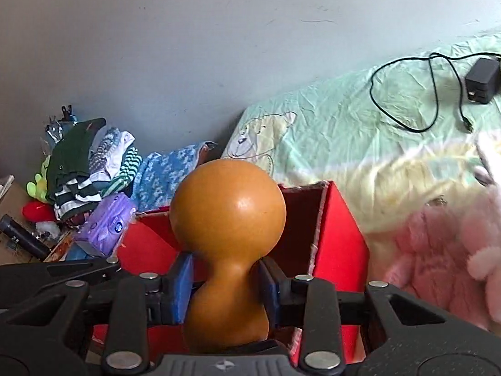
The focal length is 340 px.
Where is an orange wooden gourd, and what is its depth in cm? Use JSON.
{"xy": [226, 211], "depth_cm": 12.3}
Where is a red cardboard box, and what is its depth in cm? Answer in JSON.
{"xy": [322, 242], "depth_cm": 24.0}
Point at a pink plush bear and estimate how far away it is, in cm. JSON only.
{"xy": [429, 268], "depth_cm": 24.5}
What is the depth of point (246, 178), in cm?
13.0
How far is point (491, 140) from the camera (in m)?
0.315
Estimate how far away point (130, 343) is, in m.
0.061
